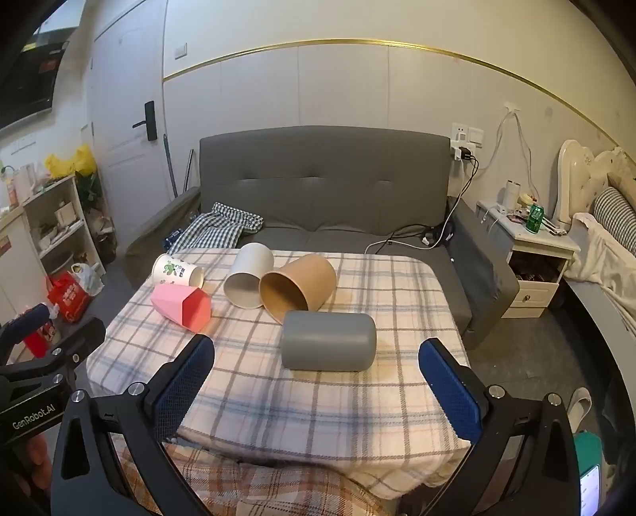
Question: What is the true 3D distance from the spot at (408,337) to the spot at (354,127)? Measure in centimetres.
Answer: 88.0 centimetres.

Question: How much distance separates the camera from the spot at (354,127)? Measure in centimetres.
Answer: 88.5 centimetres.

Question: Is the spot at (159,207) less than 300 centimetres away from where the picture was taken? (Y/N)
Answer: Y.

